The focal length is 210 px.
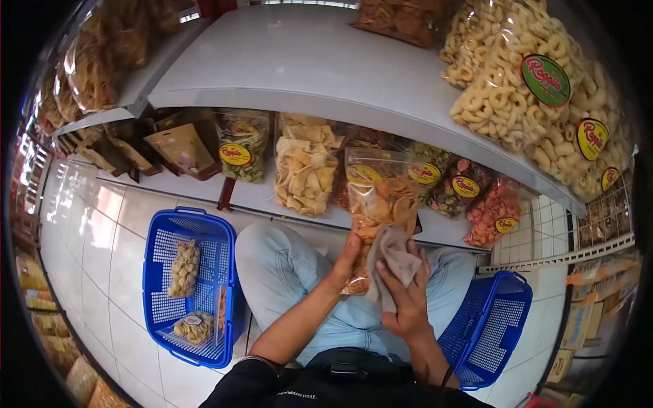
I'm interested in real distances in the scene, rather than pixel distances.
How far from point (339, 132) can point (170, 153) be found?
477 mm

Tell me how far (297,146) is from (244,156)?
0.16 meters

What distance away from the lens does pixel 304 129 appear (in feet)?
1.52

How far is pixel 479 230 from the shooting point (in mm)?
529

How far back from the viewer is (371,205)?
28.3cm

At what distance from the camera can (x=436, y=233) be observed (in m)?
0.59

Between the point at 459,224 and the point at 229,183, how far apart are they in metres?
0.75

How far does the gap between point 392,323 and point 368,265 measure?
12.5 centimetres

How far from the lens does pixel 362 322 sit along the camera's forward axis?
18.93 inches

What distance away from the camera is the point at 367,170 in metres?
0.49

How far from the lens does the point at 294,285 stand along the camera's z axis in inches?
15.51

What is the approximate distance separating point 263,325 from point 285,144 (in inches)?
16.51

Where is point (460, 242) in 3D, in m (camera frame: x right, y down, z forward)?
(0.437, 0.130, 0.590)

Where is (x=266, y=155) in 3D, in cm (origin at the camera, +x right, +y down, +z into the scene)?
(-17.9, -13.6, 56.5)

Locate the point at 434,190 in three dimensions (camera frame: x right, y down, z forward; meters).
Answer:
(0.310, -0.036, 0.564)

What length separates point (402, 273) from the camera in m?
0.26

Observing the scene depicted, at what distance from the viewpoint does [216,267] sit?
60.7 centimetres
